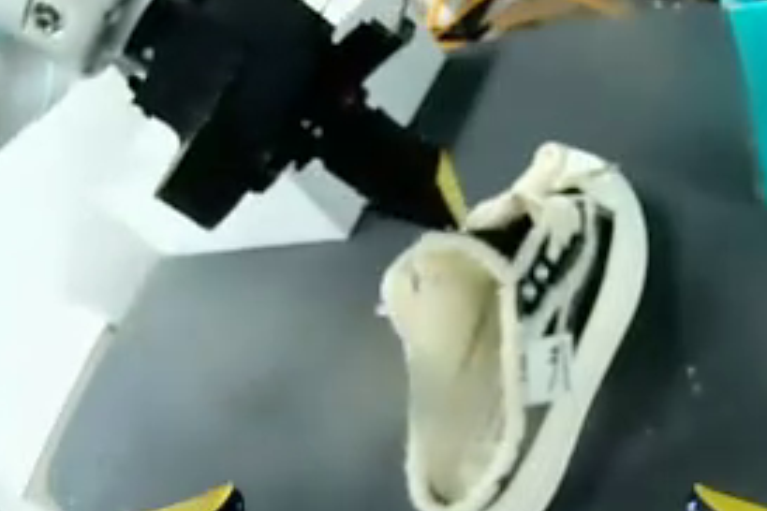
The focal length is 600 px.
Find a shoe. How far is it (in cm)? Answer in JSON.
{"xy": [507, 307], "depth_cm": 29.1}
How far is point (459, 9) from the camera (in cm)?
225.3
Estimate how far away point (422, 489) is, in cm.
30.7
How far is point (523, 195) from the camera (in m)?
0.350
